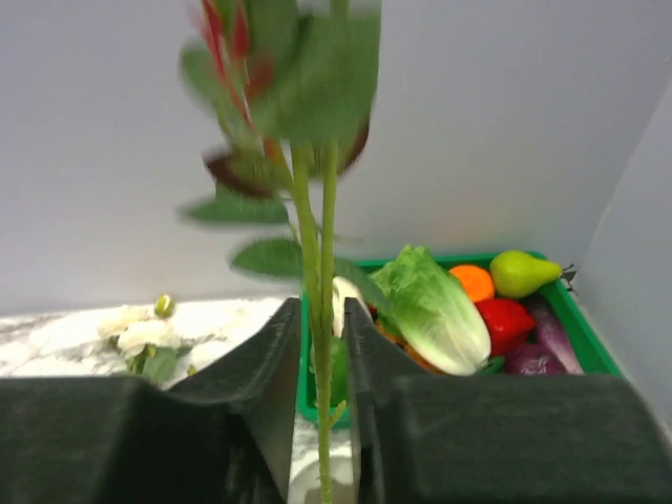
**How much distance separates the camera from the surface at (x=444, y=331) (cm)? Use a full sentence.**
The image puts the surface at (x=444, y=331) at a depth of 48.0 cm.

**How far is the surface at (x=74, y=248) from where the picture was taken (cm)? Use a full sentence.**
The camera sees the surface at (x=74, y=248) at a depth of 57.7 cm.

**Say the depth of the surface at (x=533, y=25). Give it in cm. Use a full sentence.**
Looking through the camera, the surface at (x=533, y=25) is about 43.3 cm away.

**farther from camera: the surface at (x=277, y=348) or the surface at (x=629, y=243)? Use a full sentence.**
From the camera's viewpoint, the farther of the surface at (x=277, y=348) and the surface at (x=629, y=243) is the surface at (x=629, y=243).

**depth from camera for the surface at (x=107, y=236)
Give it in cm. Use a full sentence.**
Looking through the camera, the surface at (x=107, y=236) is about 56.9 cm away.

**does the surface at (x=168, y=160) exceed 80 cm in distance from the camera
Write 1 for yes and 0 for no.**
0

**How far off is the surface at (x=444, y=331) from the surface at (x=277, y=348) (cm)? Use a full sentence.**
The surface at (x=444, y=331) lies at a distance from the surface at (x=277, y=348) of about 40.9 cm.

